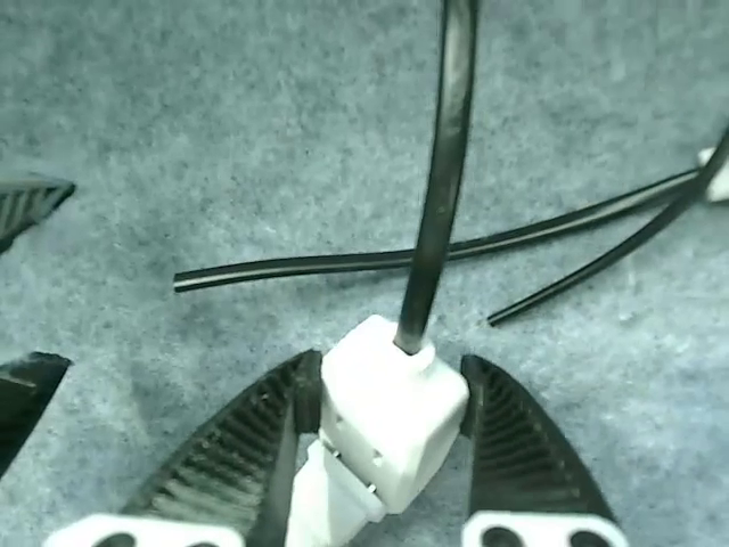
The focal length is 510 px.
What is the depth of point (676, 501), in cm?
13.4
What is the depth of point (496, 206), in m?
0.131
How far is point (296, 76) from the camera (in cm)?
13.6
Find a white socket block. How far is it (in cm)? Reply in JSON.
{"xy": [393, 407], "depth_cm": 10.8}
